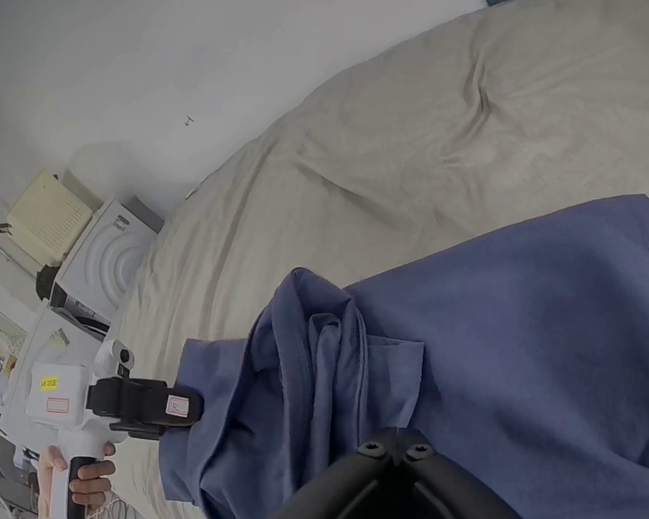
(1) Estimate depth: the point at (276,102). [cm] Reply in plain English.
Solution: Looking through the camera, the point at (276,102) is about 111.9 centimeters away.
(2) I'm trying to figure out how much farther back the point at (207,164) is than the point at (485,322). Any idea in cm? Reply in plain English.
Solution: Along the optical axis, the point at (207,164) is offset behind the point at (485,322) by 123.9 centimeters.
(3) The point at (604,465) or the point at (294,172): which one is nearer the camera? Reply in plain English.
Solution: Checking the point at (604,465) against the point at (294,172), the one with less depth is the point at (604,465).
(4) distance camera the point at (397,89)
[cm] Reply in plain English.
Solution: The point at (397,89) has a depth from the camera of 46.7 centimeters.
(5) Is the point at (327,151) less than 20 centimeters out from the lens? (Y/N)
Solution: N
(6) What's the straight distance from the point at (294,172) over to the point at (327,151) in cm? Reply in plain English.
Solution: A string stretched from the point at (294,172) to the point at (327,151) would measure 7.1 centimeters.
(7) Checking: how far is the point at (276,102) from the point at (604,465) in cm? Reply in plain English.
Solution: The segment joining the point at (276,102) and the point at (604,465) has a length of 129.7 centimeters.
